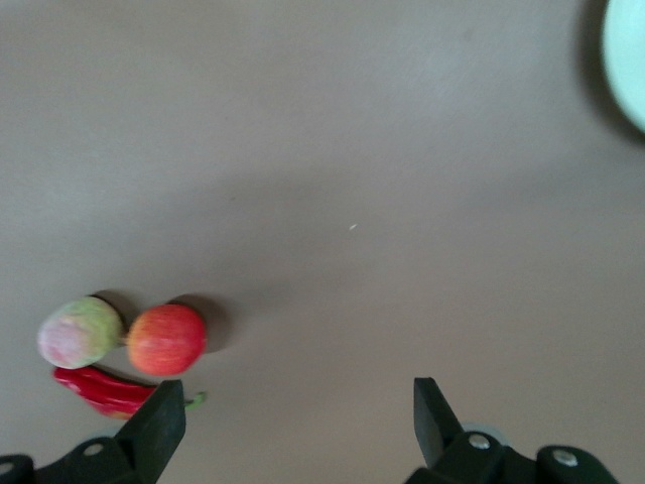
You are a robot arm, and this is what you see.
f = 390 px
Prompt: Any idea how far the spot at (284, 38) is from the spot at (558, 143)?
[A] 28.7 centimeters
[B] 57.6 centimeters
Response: [A]

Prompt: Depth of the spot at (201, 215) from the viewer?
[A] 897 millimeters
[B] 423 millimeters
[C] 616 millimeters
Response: [B]

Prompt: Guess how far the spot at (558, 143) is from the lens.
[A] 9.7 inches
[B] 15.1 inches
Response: [B]

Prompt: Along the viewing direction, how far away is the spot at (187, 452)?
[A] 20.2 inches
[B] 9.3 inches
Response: [A]

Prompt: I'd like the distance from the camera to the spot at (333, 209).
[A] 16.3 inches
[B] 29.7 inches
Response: [A]

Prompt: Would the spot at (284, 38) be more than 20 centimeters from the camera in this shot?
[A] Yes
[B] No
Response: [A]

